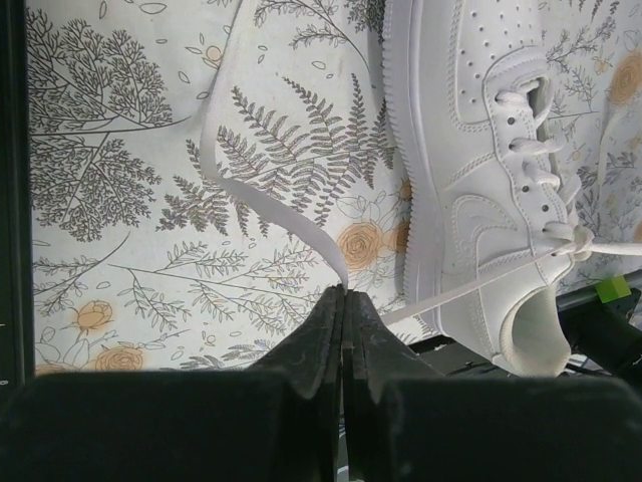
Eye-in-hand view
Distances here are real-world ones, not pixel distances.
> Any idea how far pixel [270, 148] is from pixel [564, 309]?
41.6 cm.
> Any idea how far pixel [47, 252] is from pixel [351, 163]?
17.9 cm.
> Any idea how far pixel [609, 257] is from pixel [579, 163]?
17.1 cm.
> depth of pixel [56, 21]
19.4 cm.
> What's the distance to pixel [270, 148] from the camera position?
25.8 cm.
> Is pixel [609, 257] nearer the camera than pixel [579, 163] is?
No.
